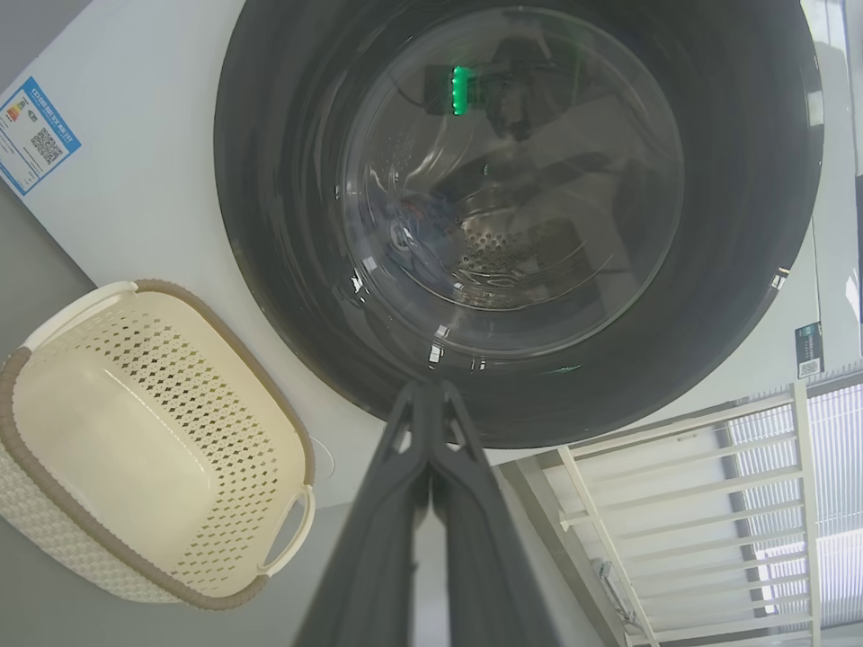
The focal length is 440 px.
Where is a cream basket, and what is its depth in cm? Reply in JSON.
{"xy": [45, 531], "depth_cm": 30.4}
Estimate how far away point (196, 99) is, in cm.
36.2
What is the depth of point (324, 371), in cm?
42.7
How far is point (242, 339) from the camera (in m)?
0.485
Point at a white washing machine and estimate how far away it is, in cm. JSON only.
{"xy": [135, 208], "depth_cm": 42.2}
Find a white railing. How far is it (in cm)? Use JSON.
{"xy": [674, 502], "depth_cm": 157.4}
